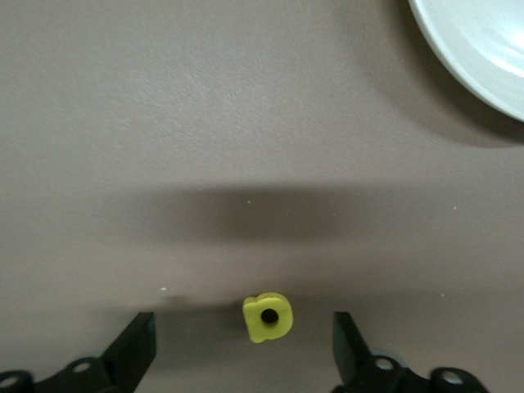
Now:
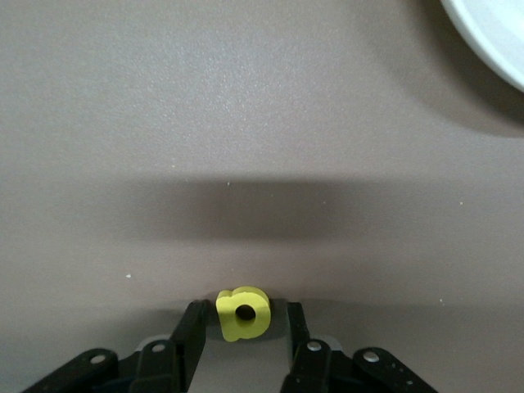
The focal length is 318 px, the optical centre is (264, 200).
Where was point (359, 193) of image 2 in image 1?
[364, 204]
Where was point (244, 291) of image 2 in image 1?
[268, 296]
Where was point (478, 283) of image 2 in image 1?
[475, 278]
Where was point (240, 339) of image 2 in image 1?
[266, 340]
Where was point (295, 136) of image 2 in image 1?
[306, 157]
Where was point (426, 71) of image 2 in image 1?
[417, 95]
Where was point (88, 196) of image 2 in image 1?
[125, 219]
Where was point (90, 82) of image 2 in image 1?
[125, 120]
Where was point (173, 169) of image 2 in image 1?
[200, 191]
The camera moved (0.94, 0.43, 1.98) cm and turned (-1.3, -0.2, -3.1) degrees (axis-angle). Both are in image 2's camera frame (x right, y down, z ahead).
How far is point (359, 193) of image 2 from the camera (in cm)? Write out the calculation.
Match in image 1: (364, 204)
Lens distortion: small
Corrected for the turn = (364, 204) rotated by (1.3, 0.2, 3.1) degrees = (365, 202)
Shift in y = 202 - 193 = 9 px, too small to triangulate
Depth ≈ 15.2 cm
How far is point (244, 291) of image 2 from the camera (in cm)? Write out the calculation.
Match in image 1: (268, 296)
Lens distortion: small
Corrected for the turn = (268, 296) rotated by (1.3, 0.2, 3.1) degrees = (264, 288)
Shift in x = 264 - 244 = 20 px
Pixels from centre = 264 - 264 = 0 px
Depth = (focal length * move right - pixels from centre * move ahead) / shift = (318 * 0.94 - 0 * 1.98) / 20 = (298.92 - 0) / 20 = 298.92 / 20 = 14.9 cm
